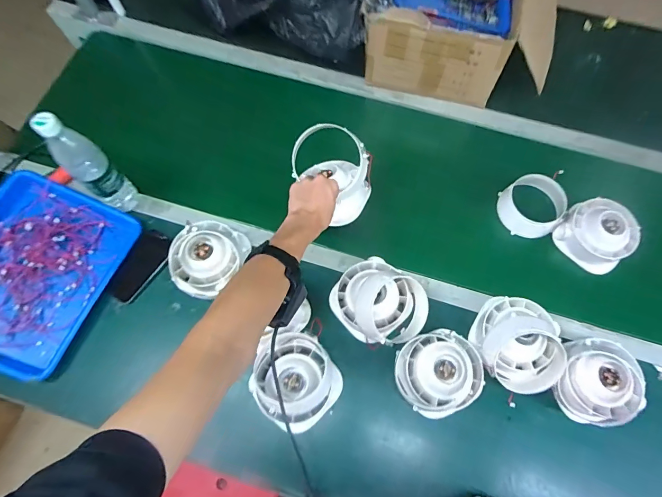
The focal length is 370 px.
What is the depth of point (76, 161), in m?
0.65
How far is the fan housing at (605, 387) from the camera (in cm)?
63.7
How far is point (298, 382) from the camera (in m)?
0.58
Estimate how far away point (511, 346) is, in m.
0.61
